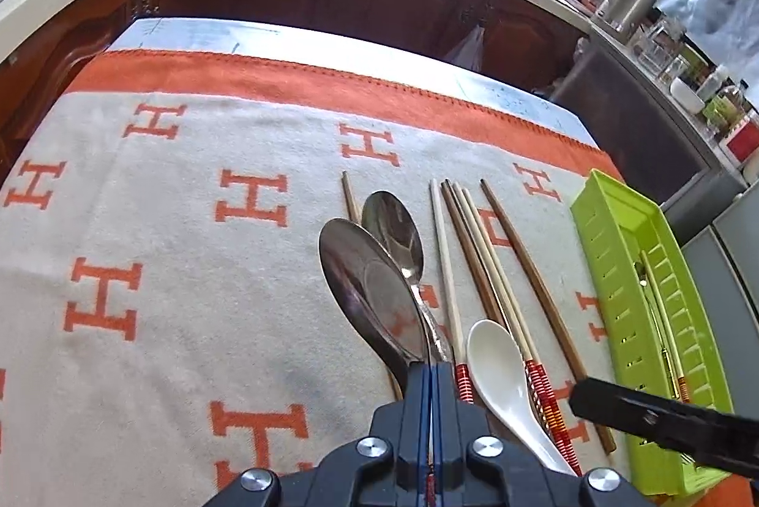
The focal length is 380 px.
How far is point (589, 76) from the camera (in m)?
0.959
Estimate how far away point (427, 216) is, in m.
0.268
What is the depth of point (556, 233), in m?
0.326
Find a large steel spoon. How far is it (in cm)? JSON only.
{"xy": [371, 291], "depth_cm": 13.1}
